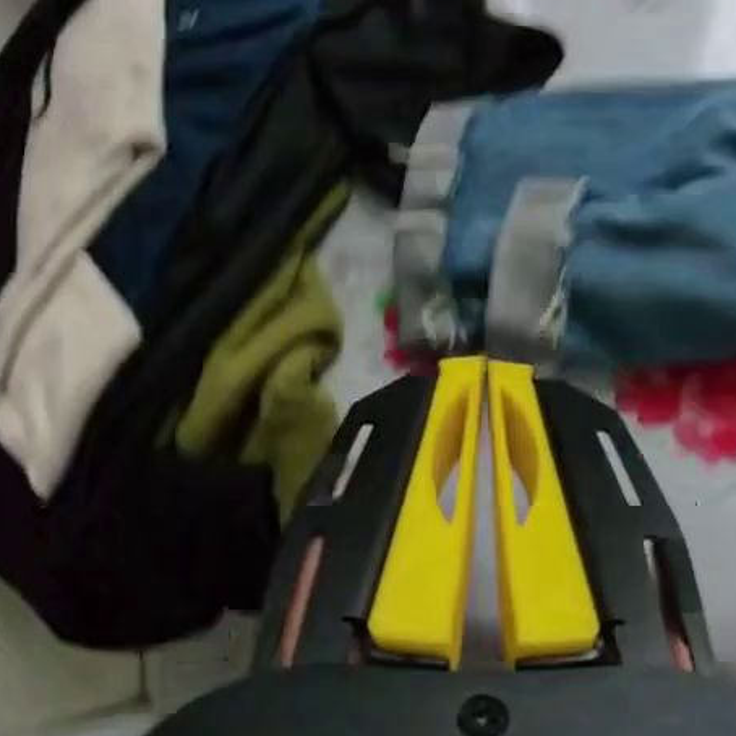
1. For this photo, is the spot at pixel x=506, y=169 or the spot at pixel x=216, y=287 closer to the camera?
the spot at pixel x=506, y=169
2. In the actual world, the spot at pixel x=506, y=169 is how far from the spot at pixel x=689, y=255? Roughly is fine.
around 14 centimeters
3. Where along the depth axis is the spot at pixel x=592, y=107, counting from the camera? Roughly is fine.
around 26 centimeters
